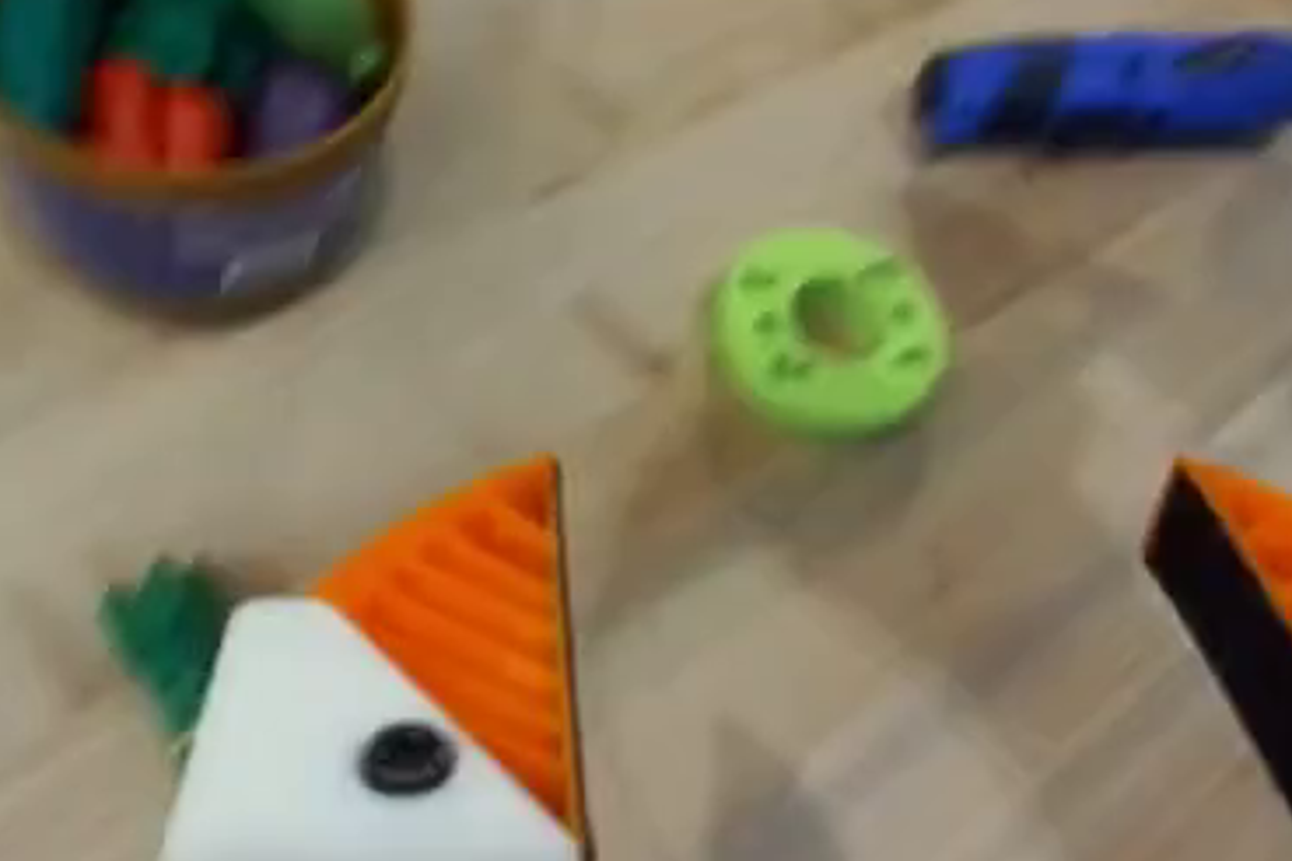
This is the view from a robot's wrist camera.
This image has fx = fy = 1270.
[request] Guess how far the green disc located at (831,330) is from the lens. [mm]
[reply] 493mm
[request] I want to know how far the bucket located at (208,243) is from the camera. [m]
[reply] 0.384m
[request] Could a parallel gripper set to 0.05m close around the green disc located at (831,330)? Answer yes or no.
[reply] No
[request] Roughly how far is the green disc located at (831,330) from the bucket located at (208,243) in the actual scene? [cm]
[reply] 23.7cm
